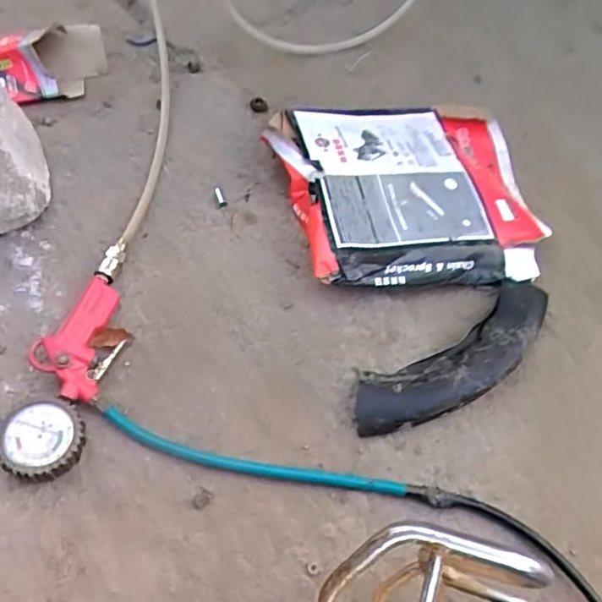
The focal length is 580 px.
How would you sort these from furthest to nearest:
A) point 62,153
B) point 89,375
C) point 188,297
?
point 62,153 > point 188,297 > point 89,375

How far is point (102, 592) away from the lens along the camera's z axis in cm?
47.3

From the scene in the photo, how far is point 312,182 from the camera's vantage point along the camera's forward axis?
2.145ft

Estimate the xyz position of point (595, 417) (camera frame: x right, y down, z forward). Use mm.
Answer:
(293, 115, 571)

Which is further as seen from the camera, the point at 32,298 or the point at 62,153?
the point at 62,153

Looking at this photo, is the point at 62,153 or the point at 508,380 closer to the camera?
the point at 508,380

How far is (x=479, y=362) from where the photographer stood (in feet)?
1.880

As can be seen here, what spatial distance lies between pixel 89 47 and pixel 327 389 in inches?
22.17

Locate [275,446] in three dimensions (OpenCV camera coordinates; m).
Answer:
(-0.024, 0.138, 0.546)

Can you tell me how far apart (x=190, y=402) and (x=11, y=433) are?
0.510ft

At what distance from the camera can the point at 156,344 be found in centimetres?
58.3

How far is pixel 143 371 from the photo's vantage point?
0.569m

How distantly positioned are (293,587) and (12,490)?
259 millimetres

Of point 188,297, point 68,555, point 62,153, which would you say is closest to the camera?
point 68,555

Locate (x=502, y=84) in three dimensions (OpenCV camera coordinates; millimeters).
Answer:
(290, -311, 827)

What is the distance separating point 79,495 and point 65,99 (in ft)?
1.650

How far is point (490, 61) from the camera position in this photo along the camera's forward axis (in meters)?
0.822

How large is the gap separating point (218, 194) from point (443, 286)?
10.89 inches

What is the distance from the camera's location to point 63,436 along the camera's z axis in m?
0.504

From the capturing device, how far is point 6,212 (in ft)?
1.935

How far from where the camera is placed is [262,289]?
0.624 m

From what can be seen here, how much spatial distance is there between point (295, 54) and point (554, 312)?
1.593 feet
